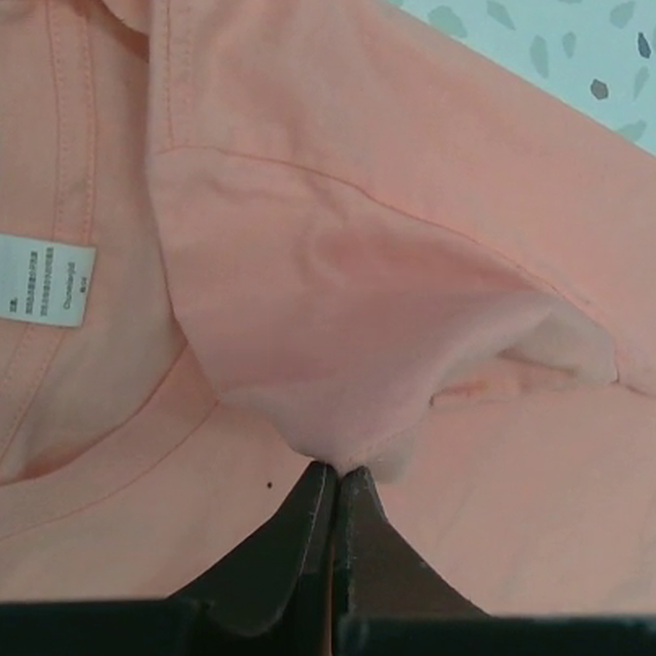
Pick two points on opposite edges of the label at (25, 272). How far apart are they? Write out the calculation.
Real span ≈ 2.5 cm
Endpoints: (18, 320), (31, 238)
Apparent span = sqrt((31 - 18)^2 + (320 - 238)^2) = 83 px
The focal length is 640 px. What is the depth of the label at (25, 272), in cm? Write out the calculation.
Distance from the camera = focal length * real span / apparent span = 640 * 2.5 / 83 = 19.3 cm
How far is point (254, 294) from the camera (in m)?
0.22
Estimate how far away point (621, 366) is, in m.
0.31
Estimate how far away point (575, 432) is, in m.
0.30
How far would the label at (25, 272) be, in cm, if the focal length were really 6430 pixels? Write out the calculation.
Distance from the camera = focal length * real span / apparent span = 6430 * 2.5 / 83 = 193.7 cm
